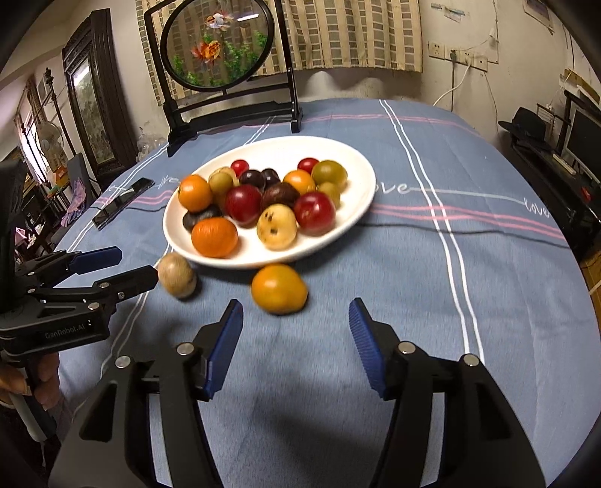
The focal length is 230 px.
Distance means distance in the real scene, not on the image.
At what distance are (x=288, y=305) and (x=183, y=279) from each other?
9.6cm

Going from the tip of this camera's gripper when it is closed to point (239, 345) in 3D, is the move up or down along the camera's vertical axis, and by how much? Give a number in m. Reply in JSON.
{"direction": "down", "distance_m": 0.040}

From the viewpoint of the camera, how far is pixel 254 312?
0.180 metres

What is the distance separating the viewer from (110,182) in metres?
1.368

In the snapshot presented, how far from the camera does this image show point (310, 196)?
206 millimetres

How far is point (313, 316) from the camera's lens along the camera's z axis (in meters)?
0.170

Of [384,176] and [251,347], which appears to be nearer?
[251,347]

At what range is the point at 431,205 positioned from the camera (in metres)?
0.227

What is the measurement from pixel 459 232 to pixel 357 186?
0.415 ft

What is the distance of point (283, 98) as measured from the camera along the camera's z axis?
1.019 metres

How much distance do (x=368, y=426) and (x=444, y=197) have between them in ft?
0.817

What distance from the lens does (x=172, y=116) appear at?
0.499 meters

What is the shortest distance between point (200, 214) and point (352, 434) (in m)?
0.244

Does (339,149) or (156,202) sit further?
(156,202)

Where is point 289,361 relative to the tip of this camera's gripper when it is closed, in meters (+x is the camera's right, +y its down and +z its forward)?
(-0.007, 0.045, 0.019)

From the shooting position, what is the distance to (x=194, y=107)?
0.486 m

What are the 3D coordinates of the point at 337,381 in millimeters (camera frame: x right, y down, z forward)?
(26, 90, 132)

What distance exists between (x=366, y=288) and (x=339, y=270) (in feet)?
0.095

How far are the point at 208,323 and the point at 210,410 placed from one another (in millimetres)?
76

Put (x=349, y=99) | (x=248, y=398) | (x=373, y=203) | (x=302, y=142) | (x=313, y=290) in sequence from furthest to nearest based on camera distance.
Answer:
(x=349, y=99), (x=302, y=142), (x=373, y=203), (x=313, y=290), (x=248, y=398)

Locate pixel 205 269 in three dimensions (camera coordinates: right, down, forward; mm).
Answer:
(-93, 25, 220)

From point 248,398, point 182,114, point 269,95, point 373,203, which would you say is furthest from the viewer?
point 182,114

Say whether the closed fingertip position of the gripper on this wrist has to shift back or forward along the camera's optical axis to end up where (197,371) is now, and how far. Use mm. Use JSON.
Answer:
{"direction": "back", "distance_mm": 63}

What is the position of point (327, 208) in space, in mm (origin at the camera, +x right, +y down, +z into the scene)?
(26, -33, 202)

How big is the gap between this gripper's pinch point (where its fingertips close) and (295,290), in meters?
0.035

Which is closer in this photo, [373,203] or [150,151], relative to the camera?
[373,203]

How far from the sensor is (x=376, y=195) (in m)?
0.258
